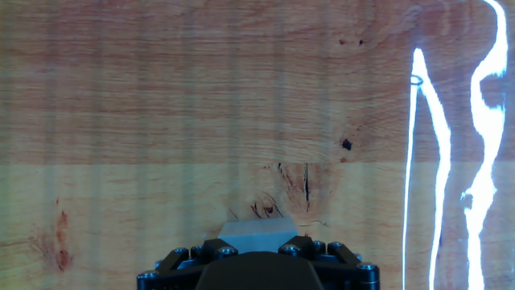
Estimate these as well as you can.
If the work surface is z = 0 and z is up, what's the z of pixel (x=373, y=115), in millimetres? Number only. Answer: 0
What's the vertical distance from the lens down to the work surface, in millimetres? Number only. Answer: 324
